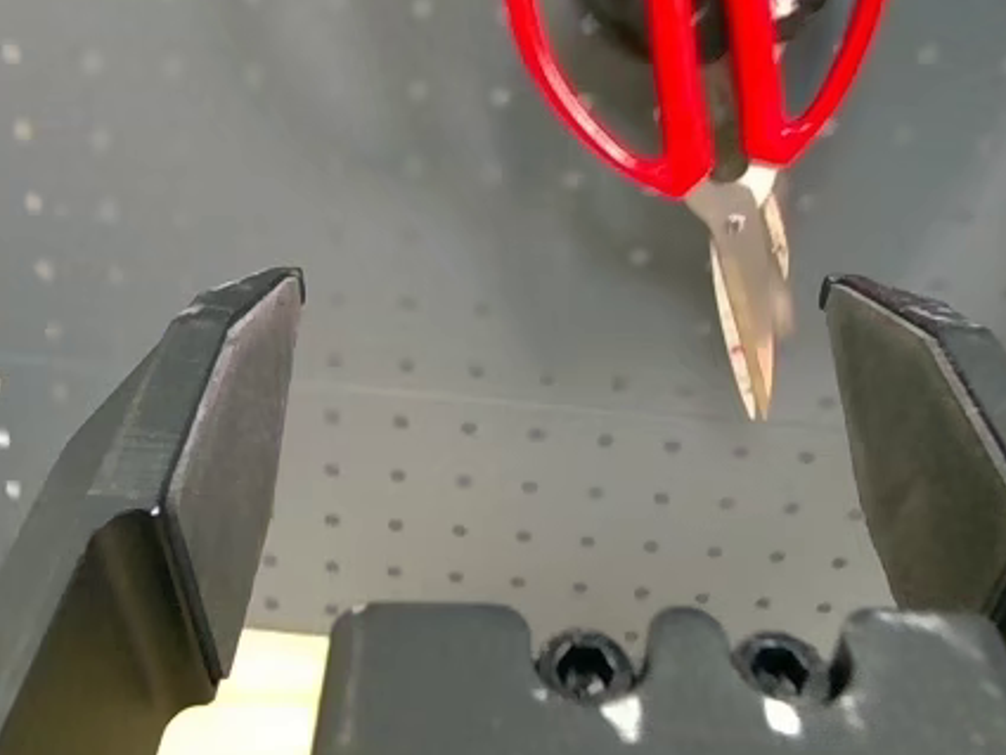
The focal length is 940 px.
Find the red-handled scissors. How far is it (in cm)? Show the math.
Location: (742, 211)
Opposite edges: (512, 25), (830, 118)
Span in the image = sqrt((830 - 512)**2 + (118 - 25)**2) = 331 px
Actual span ~ 8.4 cm
Distance = focal length * actual span / span in the image = 940 * 8.4 / 331 = 23.9 cm
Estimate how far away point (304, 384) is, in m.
0.318
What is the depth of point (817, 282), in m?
0.296
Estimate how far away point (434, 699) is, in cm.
5.8
